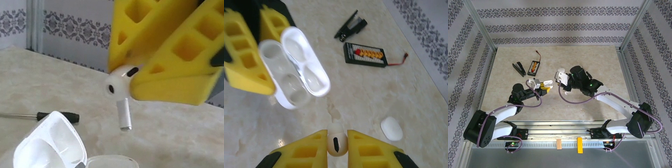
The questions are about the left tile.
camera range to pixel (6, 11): 77.8 cm
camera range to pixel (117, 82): 12.9 cm
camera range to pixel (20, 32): 85.4 cm
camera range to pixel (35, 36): 88.1 cm
